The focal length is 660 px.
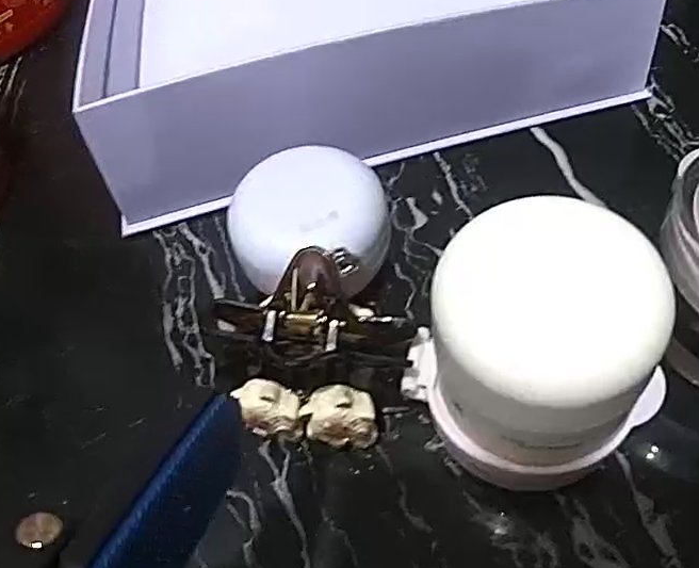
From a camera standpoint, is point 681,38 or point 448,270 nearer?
point 448,270

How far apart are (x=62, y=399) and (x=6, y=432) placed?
26 millimetres

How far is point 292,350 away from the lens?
0.168 metres

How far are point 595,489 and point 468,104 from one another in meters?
0.145

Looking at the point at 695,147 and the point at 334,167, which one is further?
the point at 695,147

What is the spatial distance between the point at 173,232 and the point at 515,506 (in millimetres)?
154

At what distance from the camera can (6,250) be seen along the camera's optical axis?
24.7 centimetres

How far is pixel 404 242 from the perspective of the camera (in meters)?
0.225

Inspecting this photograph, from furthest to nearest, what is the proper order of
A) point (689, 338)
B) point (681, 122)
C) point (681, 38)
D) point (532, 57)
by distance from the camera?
point (681, 38) → point (681, 122) → point (532, 57) → point (689, 338)

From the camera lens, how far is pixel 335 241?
0.610ft

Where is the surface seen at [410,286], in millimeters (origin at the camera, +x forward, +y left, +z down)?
(214, -20, 1)

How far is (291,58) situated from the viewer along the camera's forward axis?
0.201m

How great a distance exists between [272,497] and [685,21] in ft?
0.962

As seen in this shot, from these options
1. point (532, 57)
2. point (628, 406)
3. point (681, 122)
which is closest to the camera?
point (628, 406)

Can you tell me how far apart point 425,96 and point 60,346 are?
0.160m

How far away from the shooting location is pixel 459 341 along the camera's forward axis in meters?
0.129

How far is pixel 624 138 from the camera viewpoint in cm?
24.0

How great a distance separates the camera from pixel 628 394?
12.7 cm

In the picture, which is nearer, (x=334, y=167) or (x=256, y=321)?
(x=256, y=321)

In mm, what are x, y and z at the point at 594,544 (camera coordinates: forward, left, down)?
(159, -62, 73)

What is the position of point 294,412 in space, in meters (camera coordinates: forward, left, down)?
(0.175, 0.016, 0.035)

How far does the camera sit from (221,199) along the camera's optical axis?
9.56 inches

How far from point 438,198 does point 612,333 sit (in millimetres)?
119
